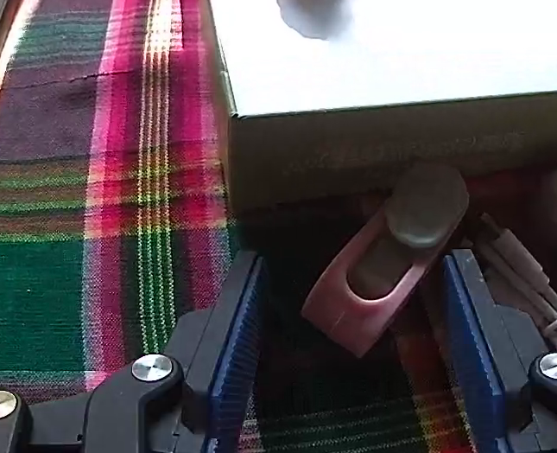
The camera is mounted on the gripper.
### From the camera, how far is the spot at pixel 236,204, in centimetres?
That's 14.1 cm.

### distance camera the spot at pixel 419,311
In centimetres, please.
The depth is 13.3 cm.

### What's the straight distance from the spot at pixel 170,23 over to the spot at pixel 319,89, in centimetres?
Somewhere around 6.1 cm.

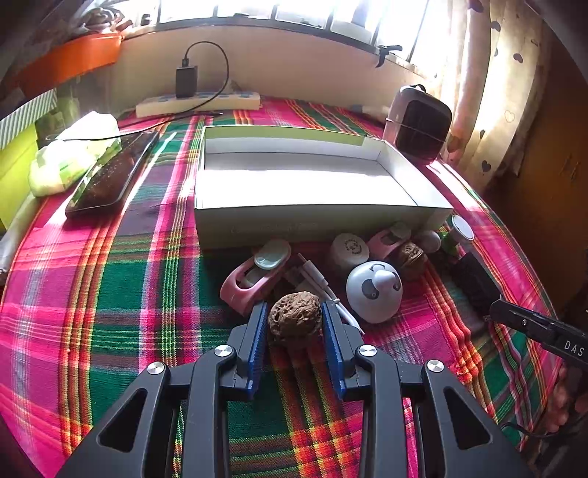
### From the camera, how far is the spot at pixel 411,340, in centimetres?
That's 13.1 cm.

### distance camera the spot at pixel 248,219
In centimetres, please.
The depth is 13.5 cm.

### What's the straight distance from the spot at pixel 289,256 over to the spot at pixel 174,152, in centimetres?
Somewhere around 20.6 cm.

